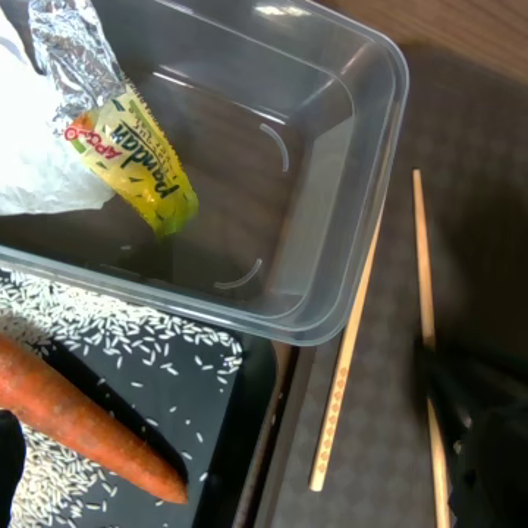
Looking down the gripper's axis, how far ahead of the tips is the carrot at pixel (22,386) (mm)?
Approximately 103 mm.

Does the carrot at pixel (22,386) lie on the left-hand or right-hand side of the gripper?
Hmm, left.

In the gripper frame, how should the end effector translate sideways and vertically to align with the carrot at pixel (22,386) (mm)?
It's 106 mm to the left and 76 mm down.

